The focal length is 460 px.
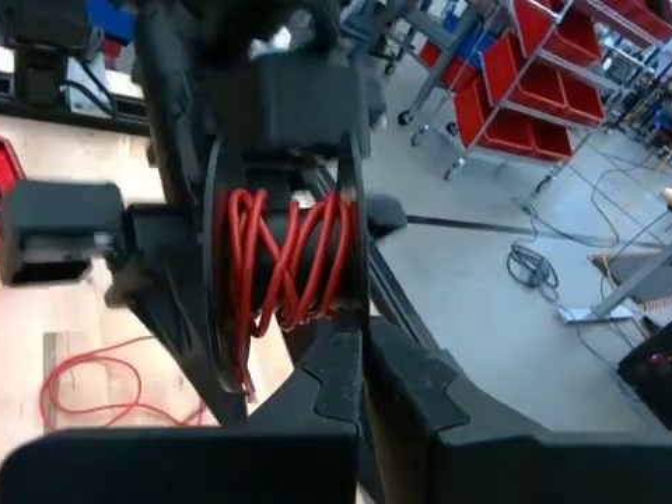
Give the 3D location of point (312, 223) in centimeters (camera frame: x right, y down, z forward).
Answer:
(-0.6, -0.8, 12.0)

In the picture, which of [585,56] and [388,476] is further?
[585,56]

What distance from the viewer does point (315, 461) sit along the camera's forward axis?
0.115 feet

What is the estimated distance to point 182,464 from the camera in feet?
0.114

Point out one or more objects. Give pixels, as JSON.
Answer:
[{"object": "cord", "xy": [279, 266]}, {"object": "small black spool", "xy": [209, 210]}]

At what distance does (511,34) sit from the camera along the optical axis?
2.843 m

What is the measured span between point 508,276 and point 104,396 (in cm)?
239.0

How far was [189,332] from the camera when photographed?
0.575 ft

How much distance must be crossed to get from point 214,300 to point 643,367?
253.0 centimetres

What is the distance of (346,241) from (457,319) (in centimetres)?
195.5

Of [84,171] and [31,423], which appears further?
[84,171]

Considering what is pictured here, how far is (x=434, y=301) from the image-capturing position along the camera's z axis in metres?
2.004

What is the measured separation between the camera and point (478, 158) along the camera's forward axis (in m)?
3.518

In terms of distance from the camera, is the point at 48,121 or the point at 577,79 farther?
the point at 577,79

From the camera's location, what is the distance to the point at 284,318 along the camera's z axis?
0.122 metres

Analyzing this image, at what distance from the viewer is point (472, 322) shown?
200.9cm

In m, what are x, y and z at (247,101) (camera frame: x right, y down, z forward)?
(-0.033, -0.056, 0.167)

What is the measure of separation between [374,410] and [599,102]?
149.60 inches
